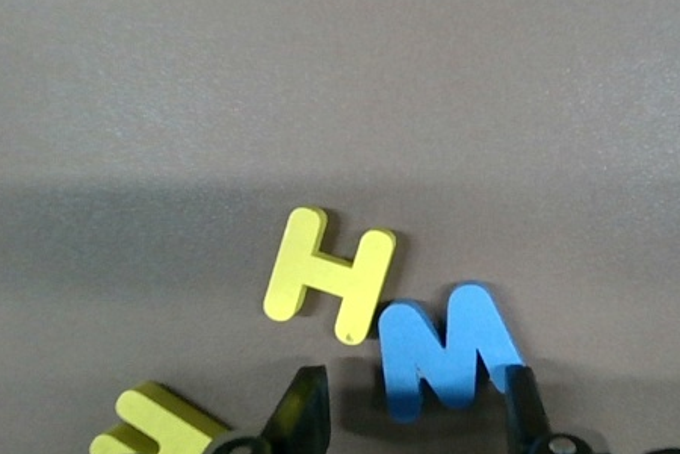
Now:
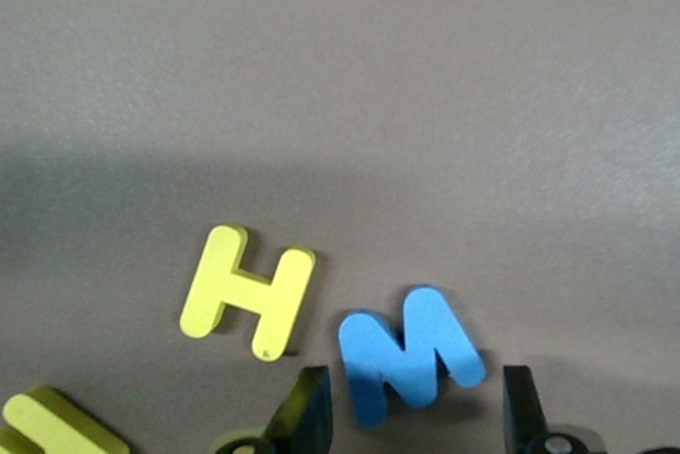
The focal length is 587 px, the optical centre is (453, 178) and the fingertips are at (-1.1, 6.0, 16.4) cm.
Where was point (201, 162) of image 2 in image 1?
[268, 145]
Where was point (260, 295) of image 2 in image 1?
[341, 278]
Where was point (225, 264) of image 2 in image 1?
[306, 246]
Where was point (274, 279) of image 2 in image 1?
[354, 261]
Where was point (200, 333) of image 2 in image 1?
[284, 317]
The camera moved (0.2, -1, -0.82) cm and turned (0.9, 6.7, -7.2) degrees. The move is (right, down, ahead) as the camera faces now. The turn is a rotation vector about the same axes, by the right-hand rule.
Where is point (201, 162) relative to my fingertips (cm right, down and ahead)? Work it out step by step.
In image 1: (268, 145)
Lens distortion: small
Without the rotation = (268, 145) rotated by (-0.9, -6.7, 7.2) degrees = (195, 125)
Parallax in y = 125 − 162 = -37 px
Pixels from centre = 125 − 178 = -53 px
Depth = (focal length × move down − pixels from centre × move ahead) ÷ parallax = (587 × (-1) − (-53) × (-0.82)) ÷ (-37) = (-587 − 43.46) ÷ (-37) = -630.46 ÷ (-37) = 17.0 cm
Right of the camera = (x − centre x) × depth ÷ focal length = (201 − 453) × 17.0 ÷ 587 = -7.3 cm
Down from the camera = (y − centre y) × depth ÷ focal length = (162 − 178) × 17.0 ÷ 587 = -0.5 cm
Offset = (right, down, depth) − fingertips = (-7.3, -0.5, 17.0) − (-1.1, 6.0, 16.4) = (-6.2, -6.5, 0.6) cm
Between the fingers? no
